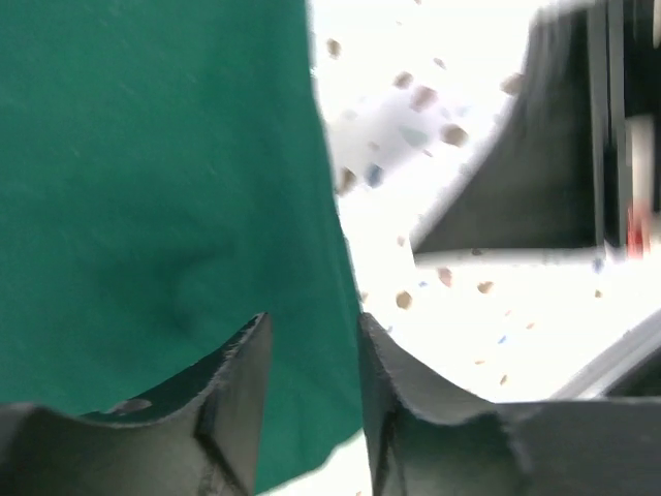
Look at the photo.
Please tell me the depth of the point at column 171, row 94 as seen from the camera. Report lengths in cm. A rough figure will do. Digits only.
21
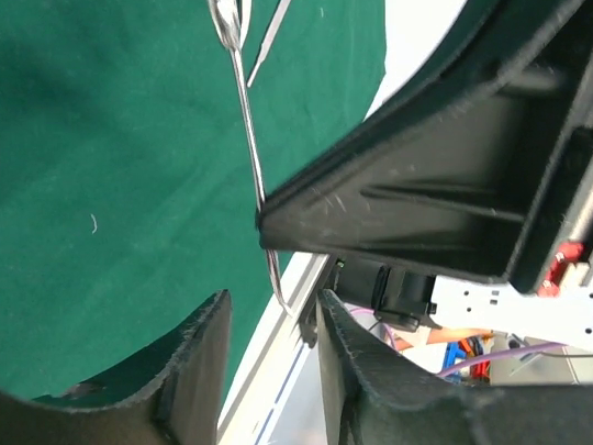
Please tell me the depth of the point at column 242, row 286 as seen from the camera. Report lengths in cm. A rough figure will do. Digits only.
36
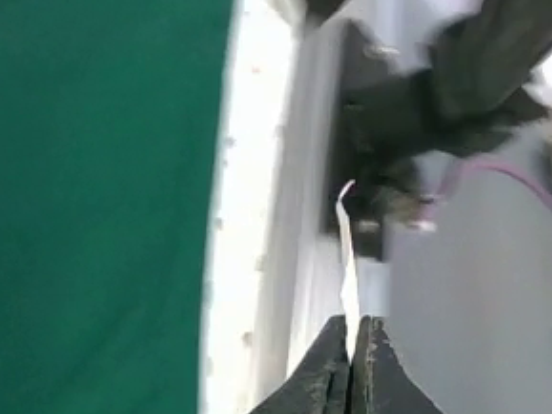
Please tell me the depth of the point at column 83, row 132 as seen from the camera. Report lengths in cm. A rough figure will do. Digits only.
35
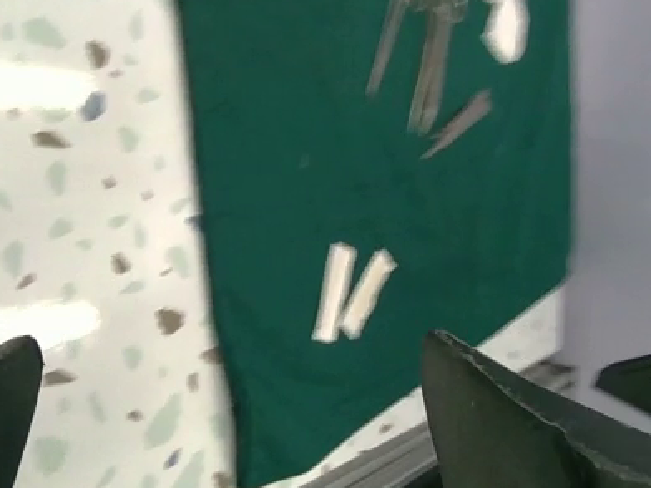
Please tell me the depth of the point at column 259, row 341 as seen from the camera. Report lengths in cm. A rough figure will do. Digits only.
42
